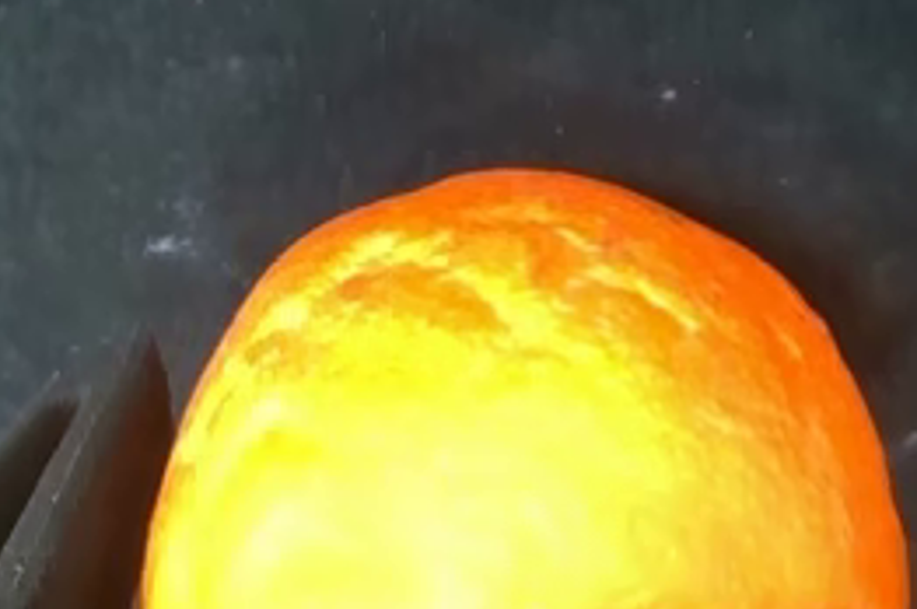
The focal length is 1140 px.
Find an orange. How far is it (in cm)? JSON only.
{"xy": [519, 582], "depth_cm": 7.8}
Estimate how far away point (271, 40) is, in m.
0.117
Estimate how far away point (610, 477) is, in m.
0.079
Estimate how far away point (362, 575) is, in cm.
8.1
